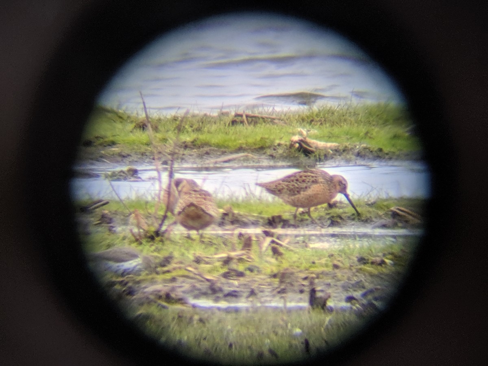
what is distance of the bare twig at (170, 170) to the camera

Depth: 122.7 centimeters.

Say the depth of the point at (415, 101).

The camera is 120.3 centimeters from the point at (415, 101).

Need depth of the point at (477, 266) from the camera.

Maybe 120.0 centimeters.

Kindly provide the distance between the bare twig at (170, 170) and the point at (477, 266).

Around 73.8 centimeters.

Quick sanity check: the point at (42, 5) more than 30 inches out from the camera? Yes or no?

yes

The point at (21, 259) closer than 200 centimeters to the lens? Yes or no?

yes

